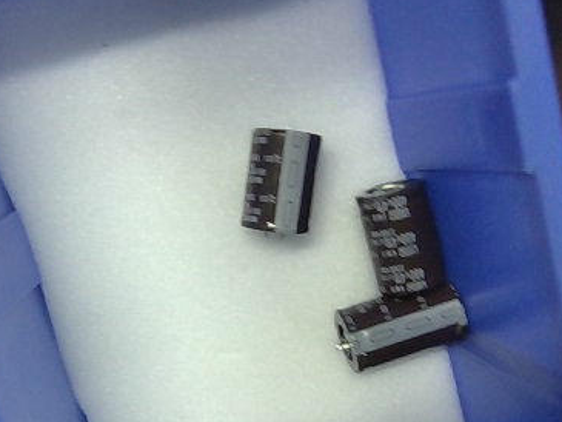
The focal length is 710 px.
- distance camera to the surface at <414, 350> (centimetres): 31.7
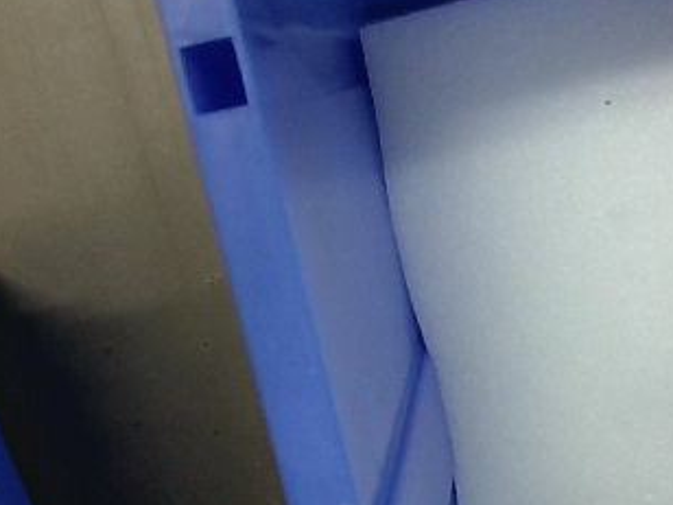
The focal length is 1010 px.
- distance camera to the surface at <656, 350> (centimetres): 25.7
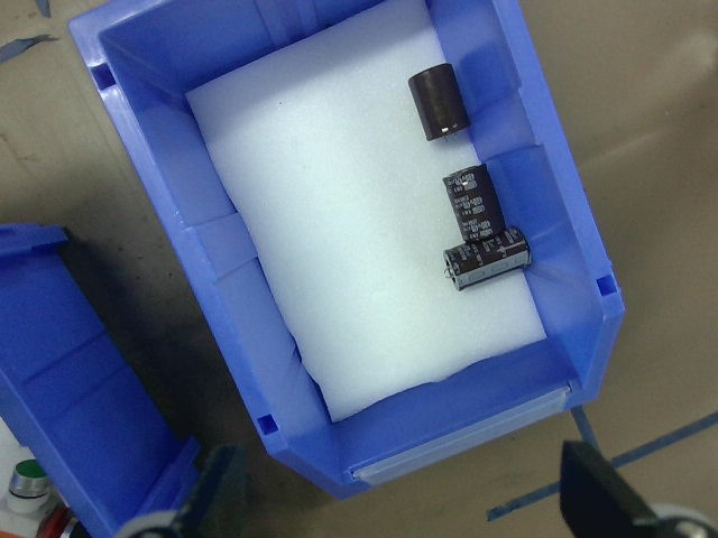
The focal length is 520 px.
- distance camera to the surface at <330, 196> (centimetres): 36.3
